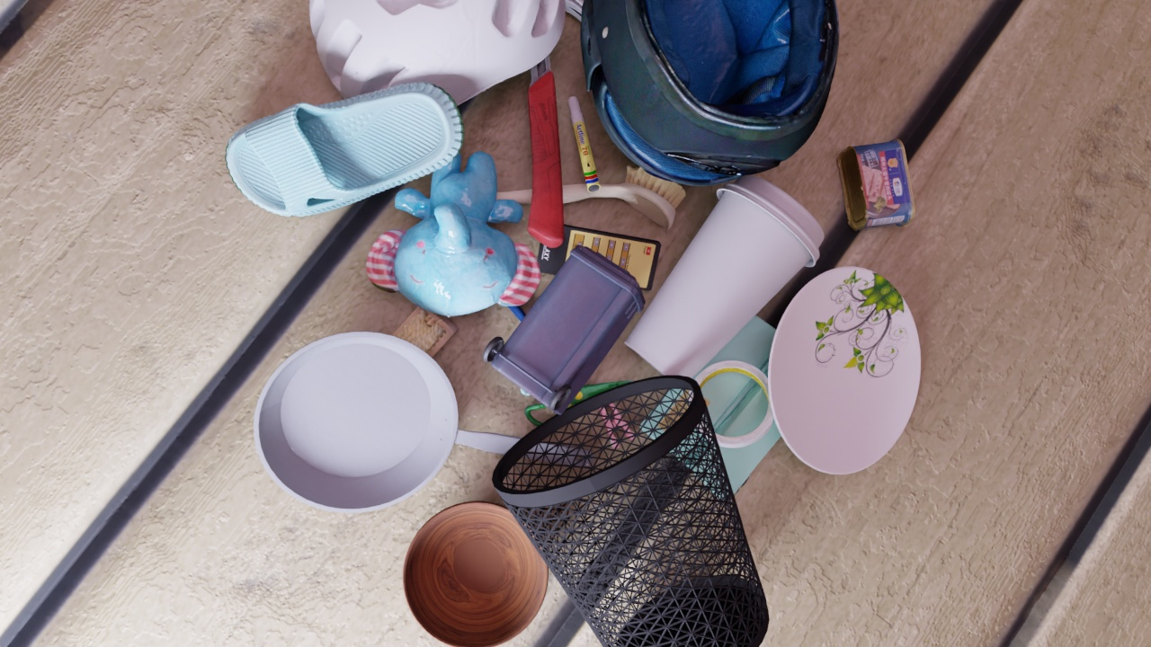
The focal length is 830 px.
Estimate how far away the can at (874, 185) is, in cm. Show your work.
Edges: (869, 144), (883, 226)
True size across the view ~ 9.5 cm
Apparent size = sqrt((883 - 869)**2 + (226 - 144)**2) = 83 px
Distance = focal length * true size / apparent size = 830 * 9.5 / 83 = 95.0 cm
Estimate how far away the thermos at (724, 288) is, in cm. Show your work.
Edges: (777, 186), (662, 374)
True size across the view ~ 23.9 cm
Apparent size = sqrt((777 - 662)**2 + (374 - 186)**2) = 220 px
Distance = focal length * true size / apparent size = 830 * 23.9 / 220 = 90.2 cm
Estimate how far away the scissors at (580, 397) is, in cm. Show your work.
Edges: (532, 425), (627, 380)
True size across the view ~ 11.5 cm
Apparent size = sqrt((627 - 532)**2 + (425 - 380)**2) = 105 px
Distance = focal length * true size / apparent size = 830 * 11.5 / 105 = 90.9 cm
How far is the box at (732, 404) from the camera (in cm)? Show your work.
Edges: (735, 335), (742, 486)
True size across the view ~ 16.9 cm
Apparent size = sqrt((742 - 735)**2 + (486 - 335)**2) = 151 px
Distance = focal length * true size / apparent size = 830 * 16.9 / 151 = 92.9 cm
